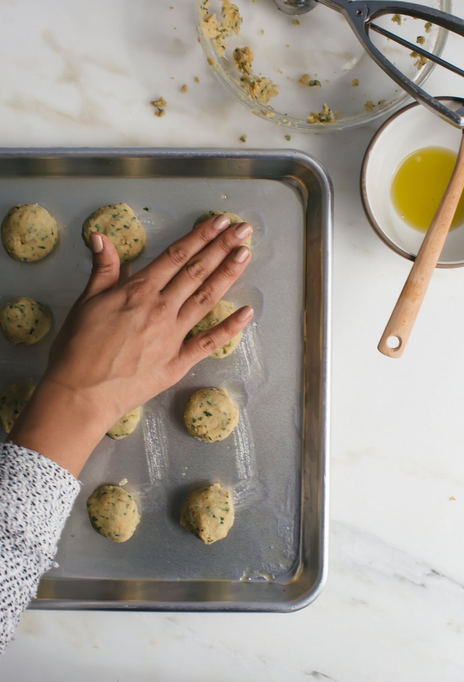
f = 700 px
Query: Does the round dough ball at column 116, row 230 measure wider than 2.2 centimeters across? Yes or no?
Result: yes
